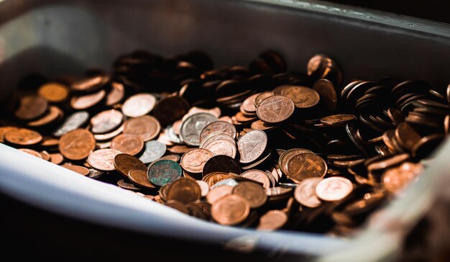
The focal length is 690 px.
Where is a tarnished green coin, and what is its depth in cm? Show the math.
Pixel: (164, 172)
Endpoints: (147, 175), (180, 168)
Span in pixels = sqrt((180 - 147)^2 + (175 - 168)^2) = 34 px
True span ≈ 1.7 cm
Depth = focal length * true span / span in pixels = 690 * 1.7 / 34 = 34.5 cm
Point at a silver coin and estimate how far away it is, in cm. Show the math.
Pixel: (195, 127)
Endpoints: (182, 140), (208, 113)
Span in pixels = sqrt((208 - 182)^2 + (140 - 113)^2) = 37 px
True span ≈ 2.1 cm
Depth = focal length * true span / span in pixels = 690 * 2.1 / 37 = 39.2 cm
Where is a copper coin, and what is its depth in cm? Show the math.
Pixel: (305, 167)
Endpoints: (287, 170), (325, 164)
Span in pixels = sqrt((325 - 287)^2 + (170 - 164)^2) = 38 px
True span ≈ 1.9 cm
Depth = focal length * true span / span in pixels = 690 * 1.9 / 38 = 34.5 cm
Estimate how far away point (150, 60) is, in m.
0.424
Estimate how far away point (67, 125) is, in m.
0.407
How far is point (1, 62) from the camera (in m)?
0.423
